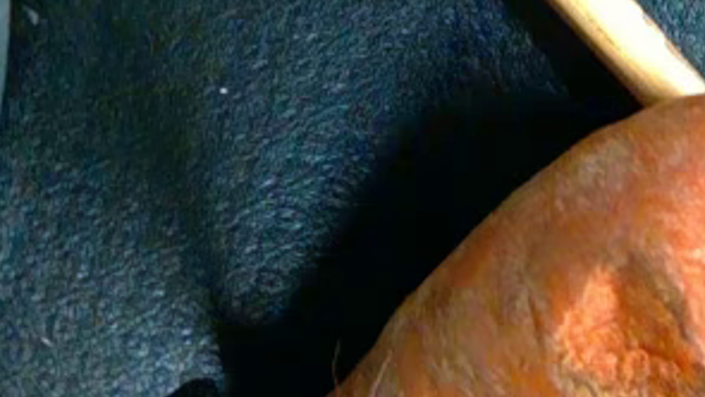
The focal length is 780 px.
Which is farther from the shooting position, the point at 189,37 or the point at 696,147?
the point at 189,37

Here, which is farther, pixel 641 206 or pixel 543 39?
pixel 543 39

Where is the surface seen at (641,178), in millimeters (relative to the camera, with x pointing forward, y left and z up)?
(66, -25, 2)

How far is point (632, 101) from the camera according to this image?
0.088 m

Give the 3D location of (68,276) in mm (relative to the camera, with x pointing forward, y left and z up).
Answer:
(104, 34, -9)

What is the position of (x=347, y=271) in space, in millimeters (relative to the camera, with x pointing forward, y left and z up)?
(101, 0, -9)

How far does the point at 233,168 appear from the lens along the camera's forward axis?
0.096 metres

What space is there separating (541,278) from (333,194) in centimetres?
3.3

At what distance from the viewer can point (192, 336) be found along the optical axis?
0.107 m

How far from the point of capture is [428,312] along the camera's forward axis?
0.082 metres

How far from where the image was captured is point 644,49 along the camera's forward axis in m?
0.080

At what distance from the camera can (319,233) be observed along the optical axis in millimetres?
99

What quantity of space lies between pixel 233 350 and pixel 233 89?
3.6cm

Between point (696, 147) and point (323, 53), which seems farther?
point (323, 53)

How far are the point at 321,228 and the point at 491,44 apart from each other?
3.1 centimetres

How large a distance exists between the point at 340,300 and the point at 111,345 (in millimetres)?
30

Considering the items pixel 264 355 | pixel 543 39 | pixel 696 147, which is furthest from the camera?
pixel 264 355

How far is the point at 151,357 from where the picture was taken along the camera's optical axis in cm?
10.8

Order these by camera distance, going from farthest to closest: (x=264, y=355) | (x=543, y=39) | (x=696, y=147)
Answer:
(x=264, y=355), (x=543, y=39), (x=696, y=147)

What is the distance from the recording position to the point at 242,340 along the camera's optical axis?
0.106m

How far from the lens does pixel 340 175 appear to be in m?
0.095
